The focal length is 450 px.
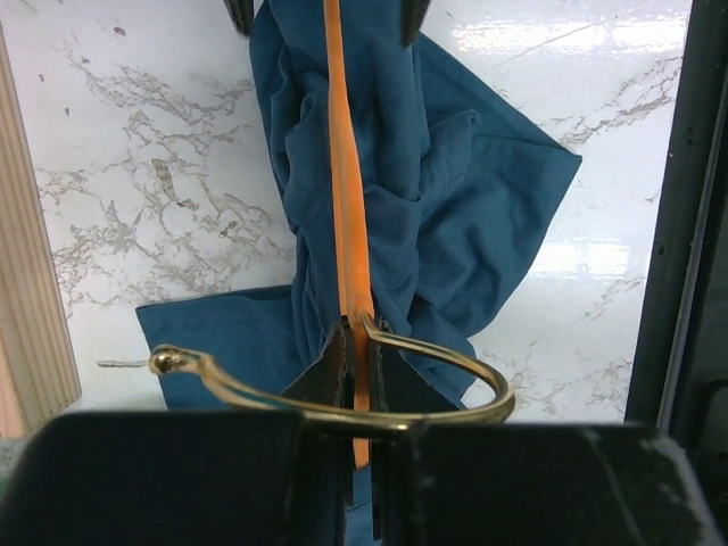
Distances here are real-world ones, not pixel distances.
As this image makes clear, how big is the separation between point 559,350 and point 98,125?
32.3cm

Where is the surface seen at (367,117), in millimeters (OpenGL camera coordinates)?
(-1, 73, -206)

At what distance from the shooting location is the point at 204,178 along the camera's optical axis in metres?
0.276

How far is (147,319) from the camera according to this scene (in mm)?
301

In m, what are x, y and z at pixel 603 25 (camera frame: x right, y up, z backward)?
(0.126, 0.134, -0.237)

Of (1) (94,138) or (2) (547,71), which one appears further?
(1) (94,138)

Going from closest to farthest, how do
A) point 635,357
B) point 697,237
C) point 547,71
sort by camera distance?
point 547,71 → point 697,237 → point 635,357

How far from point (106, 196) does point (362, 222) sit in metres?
0.218

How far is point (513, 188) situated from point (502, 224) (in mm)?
21

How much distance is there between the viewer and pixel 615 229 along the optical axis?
0.264 metres

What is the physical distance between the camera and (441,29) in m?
0.244

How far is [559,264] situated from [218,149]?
8.64 inches

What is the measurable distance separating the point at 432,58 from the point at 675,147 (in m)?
0.148

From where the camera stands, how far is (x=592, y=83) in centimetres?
24.5

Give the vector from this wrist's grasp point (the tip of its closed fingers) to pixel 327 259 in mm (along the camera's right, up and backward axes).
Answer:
(-19, 26, -63)

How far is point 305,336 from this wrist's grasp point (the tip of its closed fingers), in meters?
0.129

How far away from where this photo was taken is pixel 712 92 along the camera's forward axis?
24.5 cm

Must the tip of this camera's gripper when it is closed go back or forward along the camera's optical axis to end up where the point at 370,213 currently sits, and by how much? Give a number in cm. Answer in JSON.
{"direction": "forward", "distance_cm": 6.3}

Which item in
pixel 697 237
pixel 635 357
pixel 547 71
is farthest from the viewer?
pixel 635 357

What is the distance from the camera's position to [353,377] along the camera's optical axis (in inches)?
4.05

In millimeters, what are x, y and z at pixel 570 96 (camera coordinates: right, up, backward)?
(112, 100, -248)

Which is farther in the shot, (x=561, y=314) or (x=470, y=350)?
(x=561, y=314)

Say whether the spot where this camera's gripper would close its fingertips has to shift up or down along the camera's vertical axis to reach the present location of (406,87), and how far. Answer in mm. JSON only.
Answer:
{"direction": "up", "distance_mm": 102}

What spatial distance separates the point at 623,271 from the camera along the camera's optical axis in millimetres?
271

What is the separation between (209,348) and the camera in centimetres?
30.2

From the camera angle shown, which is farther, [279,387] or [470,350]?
[279,387]

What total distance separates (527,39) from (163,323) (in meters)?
0.285
